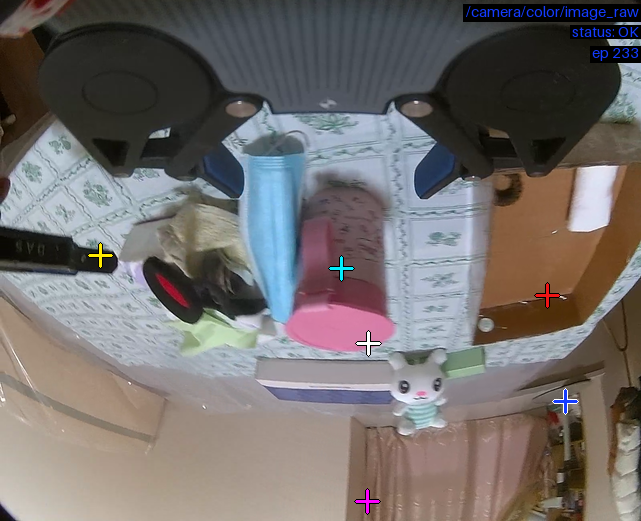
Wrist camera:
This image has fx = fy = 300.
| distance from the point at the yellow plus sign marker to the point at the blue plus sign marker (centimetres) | 209.2 |
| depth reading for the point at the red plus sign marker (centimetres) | 40.6 |
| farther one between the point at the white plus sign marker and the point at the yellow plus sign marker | point at the white plus sign marker |
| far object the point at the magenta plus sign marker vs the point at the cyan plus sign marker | point at the magenta plus sign marker |
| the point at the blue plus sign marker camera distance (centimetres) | 124.1 |
